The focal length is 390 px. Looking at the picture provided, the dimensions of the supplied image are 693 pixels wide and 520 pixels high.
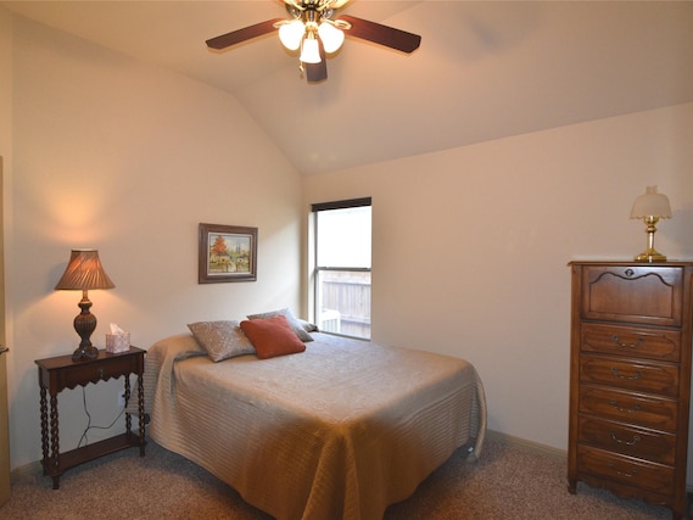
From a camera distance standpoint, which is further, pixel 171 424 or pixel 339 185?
pixel 339 185

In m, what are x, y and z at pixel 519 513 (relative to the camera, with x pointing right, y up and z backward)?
(0.99, -1.46, -2.28)

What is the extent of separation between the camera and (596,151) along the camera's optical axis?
9.09 feet

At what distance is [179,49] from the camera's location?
9.64 ft

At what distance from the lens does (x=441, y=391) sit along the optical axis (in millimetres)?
2516

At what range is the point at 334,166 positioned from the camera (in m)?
4.17

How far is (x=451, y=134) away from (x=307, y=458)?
267cm

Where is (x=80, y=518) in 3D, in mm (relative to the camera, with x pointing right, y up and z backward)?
(-1491, -1449, -2141)

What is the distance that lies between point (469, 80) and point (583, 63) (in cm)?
70

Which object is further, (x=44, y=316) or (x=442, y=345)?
(x=442, y=345)

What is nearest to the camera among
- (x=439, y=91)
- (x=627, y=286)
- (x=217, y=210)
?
(x=627, y=286)

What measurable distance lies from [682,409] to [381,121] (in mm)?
2814

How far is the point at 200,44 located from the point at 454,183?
2.30 metres

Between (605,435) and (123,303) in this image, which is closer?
(605,435)

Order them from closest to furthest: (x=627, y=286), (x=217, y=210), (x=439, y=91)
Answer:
(x=627, y=286)
(x=439, y=91)
(x=217, y=210)

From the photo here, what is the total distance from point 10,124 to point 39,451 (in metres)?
2.18

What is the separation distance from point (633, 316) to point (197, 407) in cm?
269

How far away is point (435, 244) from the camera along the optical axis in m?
3.50

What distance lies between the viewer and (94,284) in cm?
253

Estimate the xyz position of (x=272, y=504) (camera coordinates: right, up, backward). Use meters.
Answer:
(-0.38, -1.25, -1.97)

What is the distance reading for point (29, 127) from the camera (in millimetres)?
2540

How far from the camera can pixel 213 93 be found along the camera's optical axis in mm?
3604

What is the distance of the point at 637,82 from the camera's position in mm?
2470
